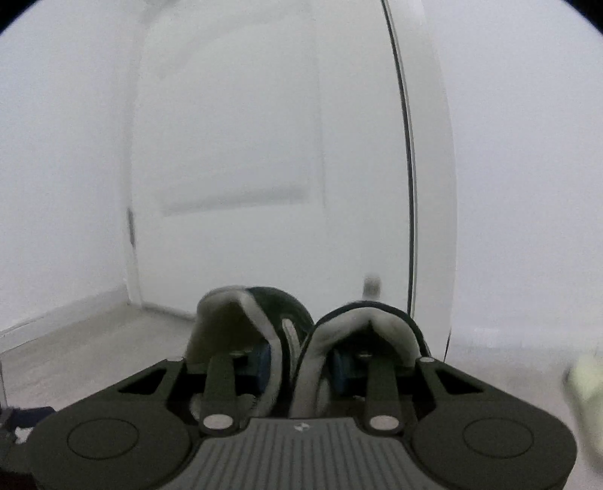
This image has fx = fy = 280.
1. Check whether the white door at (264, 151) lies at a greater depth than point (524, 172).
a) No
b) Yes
b
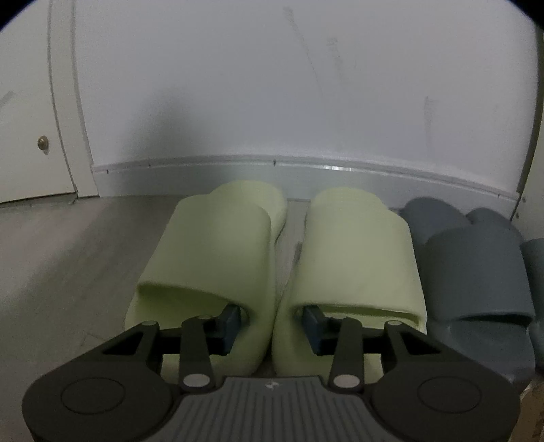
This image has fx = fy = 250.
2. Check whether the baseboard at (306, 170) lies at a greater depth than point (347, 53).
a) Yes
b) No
a
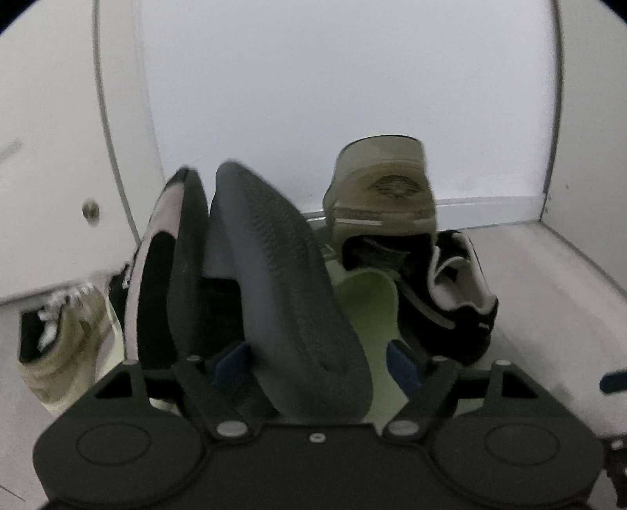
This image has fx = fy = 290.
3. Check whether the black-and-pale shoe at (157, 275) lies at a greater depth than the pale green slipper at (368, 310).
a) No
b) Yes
a
